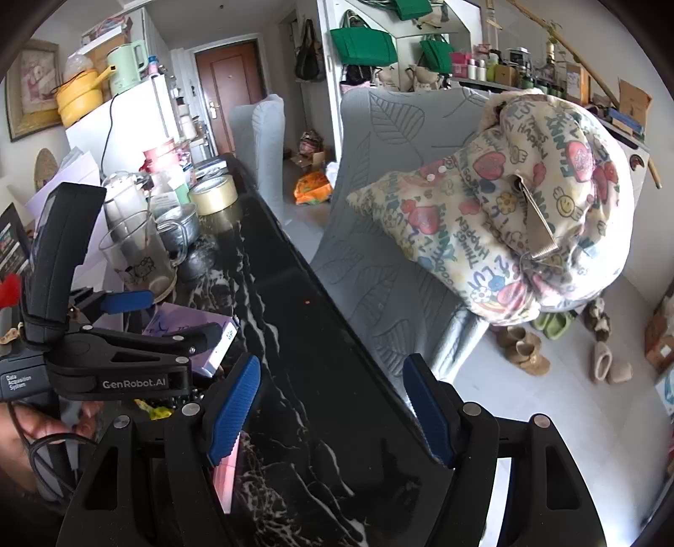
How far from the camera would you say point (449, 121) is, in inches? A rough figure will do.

11 inches.

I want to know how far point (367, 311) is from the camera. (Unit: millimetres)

441 millimetres.

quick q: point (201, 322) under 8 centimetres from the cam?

No.

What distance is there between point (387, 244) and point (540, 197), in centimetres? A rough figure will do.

27 centimetres.

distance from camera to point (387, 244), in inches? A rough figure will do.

16 inches.

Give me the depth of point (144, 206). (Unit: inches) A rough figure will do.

15 inches.

